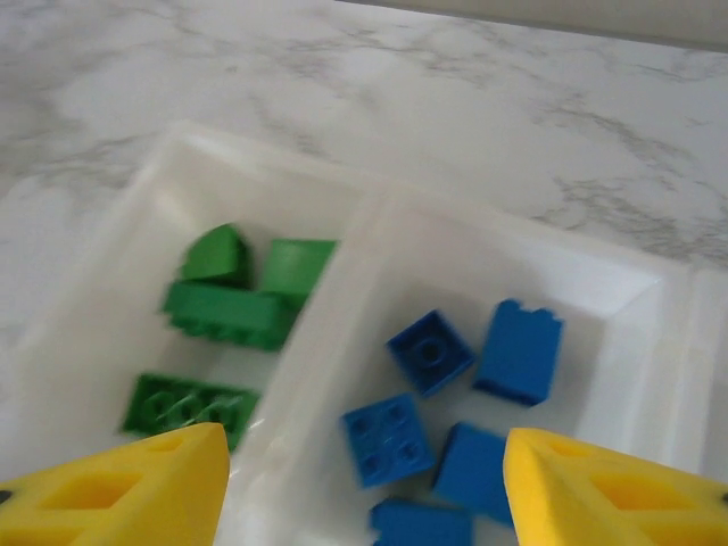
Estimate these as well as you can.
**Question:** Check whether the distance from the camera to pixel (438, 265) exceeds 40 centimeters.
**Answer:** no

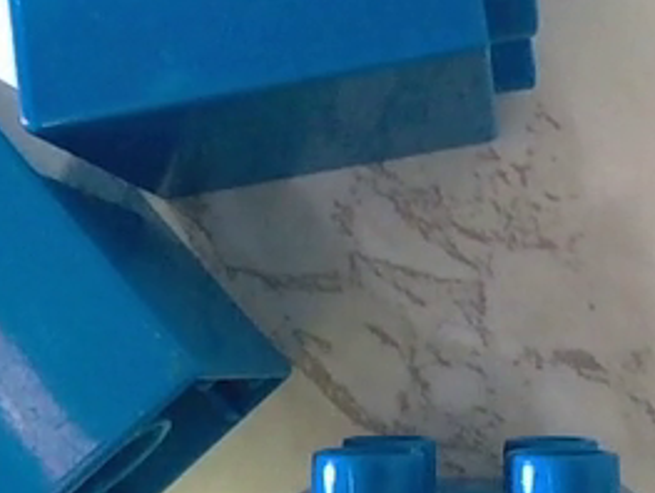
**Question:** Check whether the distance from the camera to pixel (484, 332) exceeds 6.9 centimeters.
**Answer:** yes

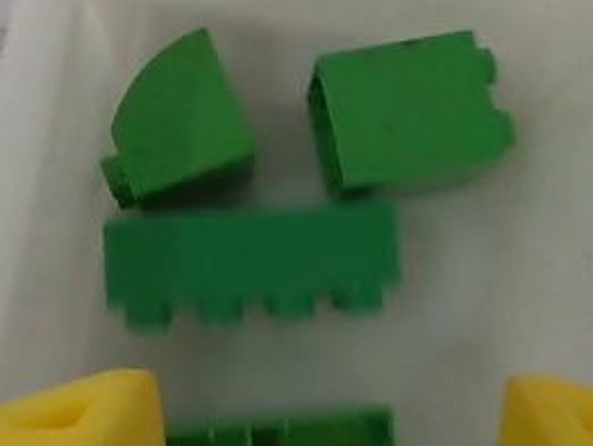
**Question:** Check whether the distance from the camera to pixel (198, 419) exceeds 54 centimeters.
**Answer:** no

